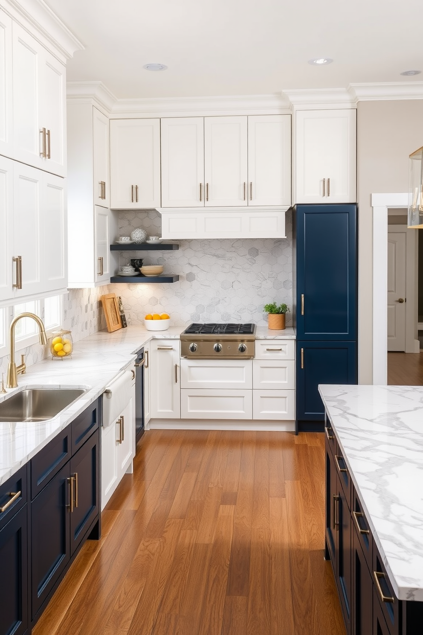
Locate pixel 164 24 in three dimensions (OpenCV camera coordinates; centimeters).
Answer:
(-27, -169, 330)

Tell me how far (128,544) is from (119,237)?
3054 millimetres

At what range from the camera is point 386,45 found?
369 centimetres

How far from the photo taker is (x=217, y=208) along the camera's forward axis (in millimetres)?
5027

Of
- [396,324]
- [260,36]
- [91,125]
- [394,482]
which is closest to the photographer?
[394,482]

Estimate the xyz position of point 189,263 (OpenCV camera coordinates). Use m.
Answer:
(-0.22, -0.52, 5.56)

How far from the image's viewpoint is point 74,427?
2645 mm

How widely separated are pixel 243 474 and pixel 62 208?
7.13 ft

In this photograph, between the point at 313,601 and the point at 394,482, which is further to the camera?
the point at 313,601

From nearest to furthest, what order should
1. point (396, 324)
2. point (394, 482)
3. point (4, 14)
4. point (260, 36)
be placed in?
point (394, 482)
point (4, 14)
point (260, 36)
point (396, 324)

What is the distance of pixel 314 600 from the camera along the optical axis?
2541mm

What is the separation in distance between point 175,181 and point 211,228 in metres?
0.52

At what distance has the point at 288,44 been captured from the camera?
3631mm

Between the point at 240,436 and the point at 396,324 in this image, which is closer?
the point at 240,436

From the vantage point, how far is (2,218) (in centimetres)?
261

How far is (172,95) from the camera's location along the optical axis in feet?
15.7

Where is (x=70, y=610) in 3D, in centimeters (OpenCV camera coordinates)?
(-61, 126, 246)

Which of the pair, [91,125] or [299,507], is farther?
[91,125]

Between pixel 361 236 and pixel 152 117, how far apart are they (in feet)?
6.83

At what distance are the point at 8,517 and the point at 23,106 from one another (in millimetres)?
1954

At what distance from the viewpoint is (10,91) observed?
2674 mm

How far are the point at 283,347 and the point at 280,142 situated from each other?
1.76m

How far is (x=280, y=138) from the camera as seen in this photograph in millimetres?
4906
